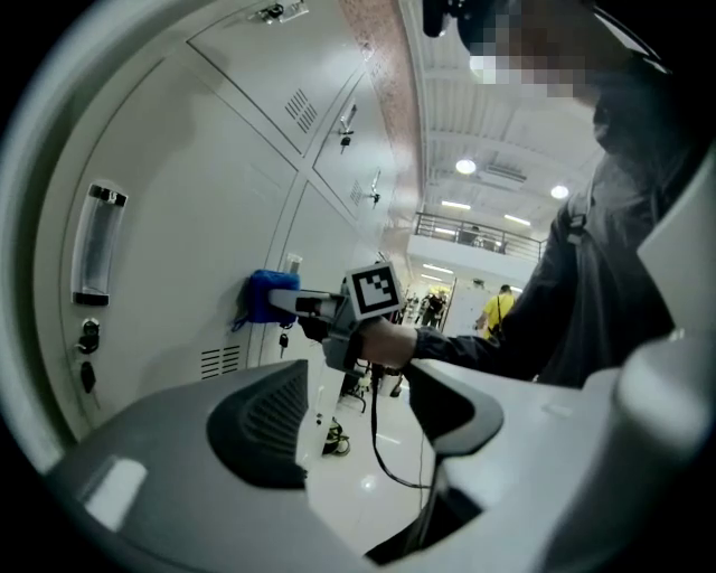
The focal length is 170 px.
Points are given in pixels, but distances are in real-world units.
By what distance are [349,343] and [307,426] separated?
21.97 inches

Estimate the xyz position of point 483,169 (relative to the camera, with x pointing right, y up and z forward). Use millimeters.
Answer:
(3300, 3120, 3333)

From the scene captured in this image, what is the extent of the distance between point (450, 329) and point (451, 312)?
0.41 meters

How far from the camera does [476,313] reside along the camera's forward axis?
3598mm

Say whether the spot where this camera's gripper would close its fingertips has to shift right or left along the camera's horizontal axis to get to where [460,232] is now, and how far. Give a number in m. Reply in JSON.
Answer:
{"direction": "right", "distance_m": 2.731}

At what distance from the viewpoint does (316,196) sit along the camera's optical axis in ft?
1.01

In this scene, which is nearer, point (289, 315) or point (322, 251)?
point (289, 315)

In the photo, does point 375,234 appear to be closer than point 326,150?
No

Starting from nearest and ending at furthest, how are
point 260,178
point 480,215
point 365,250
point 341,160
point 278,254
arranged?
point 260,178, point 278,254, point 341,160, point 365,250, point 480,215

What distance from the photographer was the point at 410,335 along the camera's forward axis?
228mm

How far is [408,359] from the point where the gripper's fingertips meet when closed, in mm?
140

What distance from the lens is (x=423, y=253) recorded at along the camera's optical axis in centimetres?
408.1

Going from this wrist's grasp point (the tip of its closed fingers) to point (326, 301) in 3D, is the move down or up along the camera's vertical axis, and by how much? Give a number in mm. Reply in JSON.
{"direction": "up", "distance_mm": 34}

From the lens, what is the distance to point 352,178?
1.360 ft

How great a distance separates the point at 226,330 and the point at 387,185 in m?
0.80

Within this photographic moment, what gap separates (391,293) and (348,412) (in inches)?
64.36

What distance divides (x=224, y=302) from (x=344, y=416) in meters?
1.57

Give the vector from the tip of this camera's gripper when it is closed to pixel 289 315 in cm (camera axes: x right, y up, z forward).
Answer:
(-11.6, 1.0, 13.6)

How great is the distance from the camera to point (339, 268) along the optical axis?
19.22 inches

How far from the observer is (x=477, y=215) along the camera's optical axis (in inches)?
165.25

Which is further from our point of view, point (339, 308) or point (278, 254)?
point (278, 254)

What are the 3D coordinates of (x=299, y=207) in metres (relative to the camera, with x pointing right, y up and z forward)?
(-0.109, 0.144, 0.280)

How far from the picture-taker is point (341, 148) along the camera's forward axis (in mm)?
328

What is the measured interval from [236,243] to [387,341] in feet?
0.80

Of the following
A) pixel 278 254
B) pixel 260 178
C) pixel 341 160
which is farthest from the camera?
pixel 341 160

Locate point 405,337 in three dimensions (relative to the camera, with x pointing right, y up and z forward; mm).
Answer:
(64, -71, 225)

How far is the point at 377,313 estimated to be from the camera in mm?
205
